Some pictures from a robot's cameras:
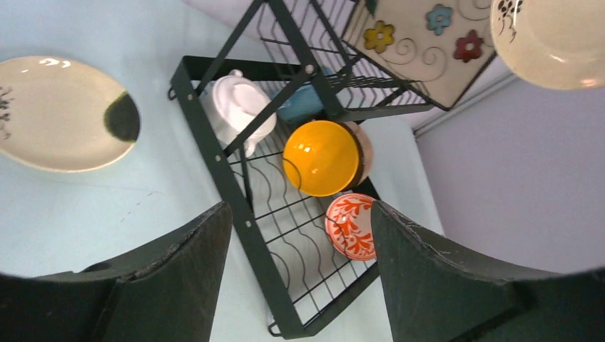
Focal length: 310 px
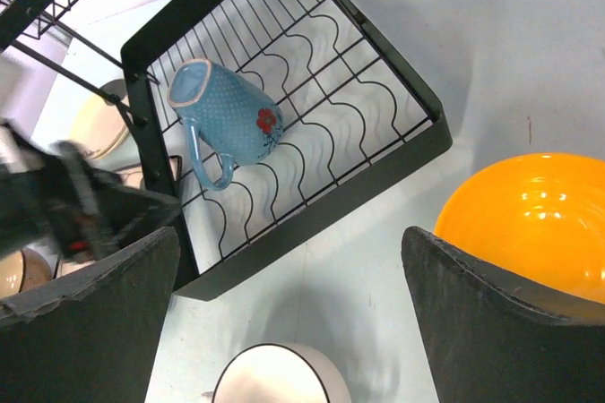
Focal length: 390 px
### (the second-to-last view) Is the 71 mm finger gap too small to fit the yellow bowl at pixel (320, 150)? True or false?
true

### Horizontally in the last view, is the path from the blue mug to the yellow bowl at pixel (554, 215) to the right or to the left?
right

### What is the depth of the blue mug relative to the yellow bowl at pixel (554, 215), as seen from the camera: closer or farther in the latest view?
farther

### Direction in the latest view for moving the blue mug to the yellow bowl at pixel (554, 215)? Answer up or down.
down

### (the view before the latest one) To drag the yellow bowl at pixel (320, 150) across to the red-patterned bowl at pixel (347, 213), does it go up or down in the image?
down

